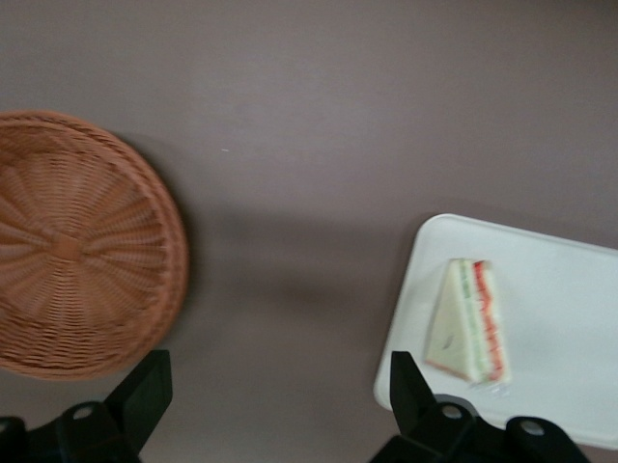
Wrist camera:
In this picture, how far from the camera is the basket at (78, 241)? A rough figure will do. Approx. 43 cm.
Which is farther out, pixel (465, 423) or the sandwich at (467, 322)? The sandwich at (467, 322).
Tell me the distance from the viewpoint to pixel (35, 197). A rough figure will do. Approx. 42 cm.
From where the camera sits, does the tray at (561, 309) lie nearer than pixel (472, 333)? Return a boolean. False
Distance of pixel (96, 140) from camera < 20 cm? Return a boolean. False
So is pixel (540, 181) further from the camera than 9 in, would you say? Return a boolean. True
